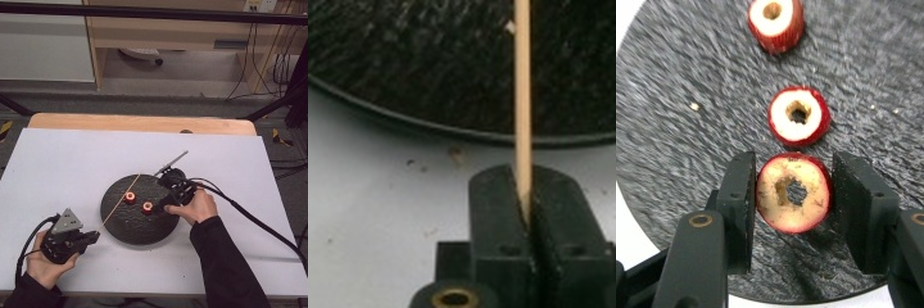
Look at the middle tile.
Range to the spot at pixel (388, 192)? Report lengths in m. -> 0.155 m
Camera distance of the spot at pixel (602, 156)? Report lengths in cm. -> 16.8 cm
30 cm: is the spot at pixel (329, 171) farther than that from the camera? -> nope
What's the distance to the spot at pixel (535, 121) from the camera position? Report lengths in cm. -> 14.7 cm
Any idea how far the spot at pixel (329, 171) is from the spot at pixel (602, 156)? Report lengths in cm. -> 8.1 cm
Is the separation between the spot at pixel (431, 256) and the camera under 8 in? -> yep
